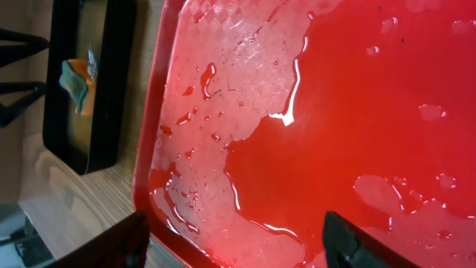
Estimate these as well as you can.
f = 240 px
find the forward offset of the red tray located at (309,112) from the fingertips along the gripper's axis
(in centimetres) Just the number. 11
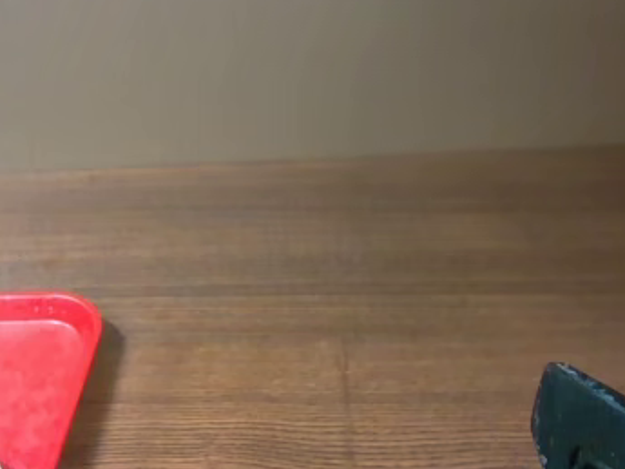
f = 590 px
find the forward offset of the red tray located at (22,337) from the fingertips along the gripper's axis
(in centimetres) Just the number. 23
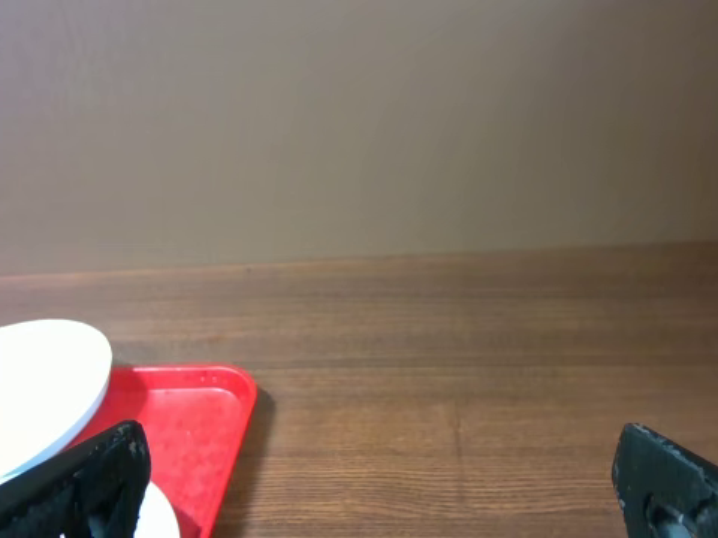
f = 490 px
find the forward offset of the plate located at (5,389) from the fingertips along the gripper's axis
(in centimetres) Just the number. 24
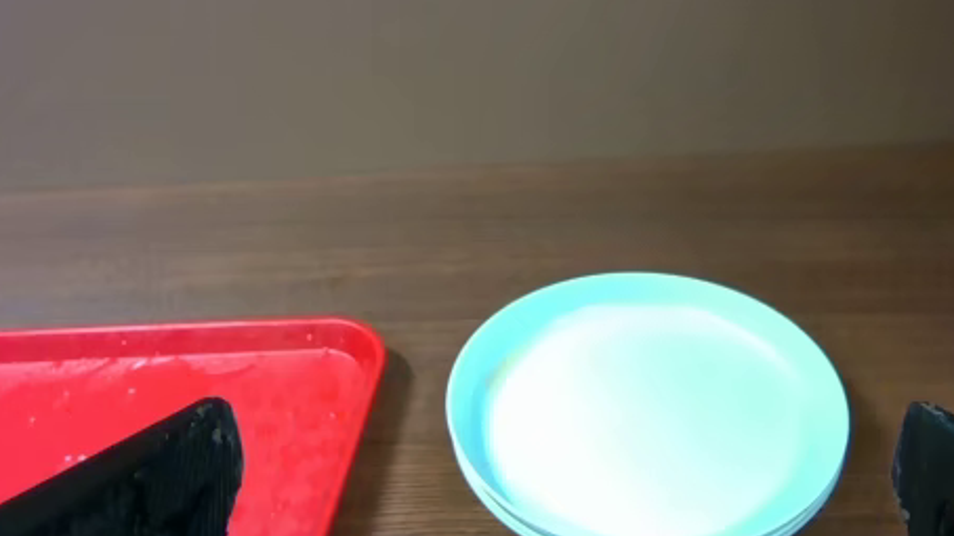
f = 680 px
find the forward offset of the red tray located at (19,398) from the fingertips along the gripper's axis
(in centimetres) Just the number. 21
